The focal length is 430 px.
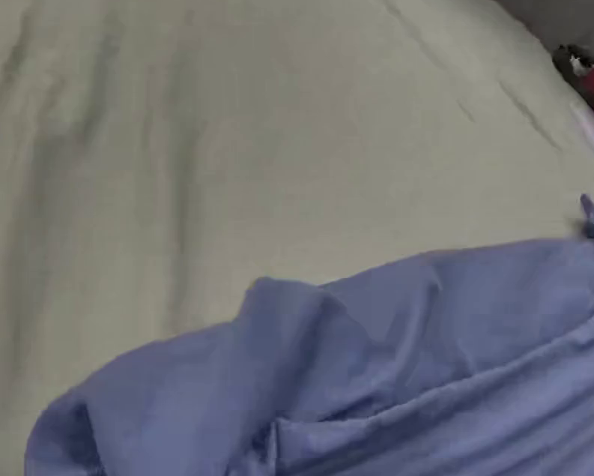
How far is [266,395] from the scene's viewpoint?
133 mm

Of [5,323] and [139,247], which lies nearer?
[5,323]

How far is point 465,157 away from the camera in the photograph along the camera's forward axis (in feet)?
1.145

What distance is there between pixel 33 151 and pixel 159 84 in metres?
0.101

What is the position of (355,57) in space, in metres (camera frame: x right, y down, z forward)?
(0.063, -0.173, 0.394)

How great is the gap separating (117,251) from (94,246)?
0.42 inches

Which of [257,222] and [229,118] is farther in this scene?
[229,118]

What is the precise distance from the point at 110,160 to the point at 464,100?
14.92 inches

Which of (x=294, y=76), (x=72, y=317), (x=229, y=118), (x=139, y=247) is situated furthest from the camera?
(x=294, y=76)

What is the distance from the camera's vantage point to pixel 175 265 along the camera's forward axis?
178 mm

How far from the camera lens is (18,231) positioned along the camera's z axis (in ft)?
0.522

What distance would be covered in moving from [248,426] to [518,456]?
0.154 metres

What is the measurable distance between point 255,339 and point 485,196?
9.87 inches

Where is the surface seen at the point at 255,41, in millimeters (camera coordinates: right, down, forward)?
(-27, -168, 344)

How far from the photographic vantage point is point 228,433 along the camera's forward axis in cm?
11.6

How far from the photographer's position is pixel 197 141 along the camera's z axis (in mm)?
234

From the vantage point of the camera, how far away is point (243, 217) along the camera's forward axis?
0.210 meters

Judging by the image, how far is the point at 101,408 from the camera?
0.112 metres

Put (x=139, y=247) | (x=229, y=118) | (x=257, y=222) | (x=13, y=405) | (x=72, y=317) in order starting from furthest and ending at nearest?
1. (x=229, y=118)
2. (x=257, y=222)
3. (x=139, y=247)
4. (x=72, y=317)
5. (x=13, y=405)

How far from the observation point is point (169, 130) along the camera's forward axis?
0.763 ft

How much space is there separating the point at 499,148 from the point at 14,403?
0.439 meters

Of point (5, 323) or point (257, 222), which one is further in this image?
point (257, 222)

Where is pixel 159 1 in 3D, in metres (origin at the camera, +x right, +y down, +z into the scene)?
(-0.113, -0.228, 0.355)
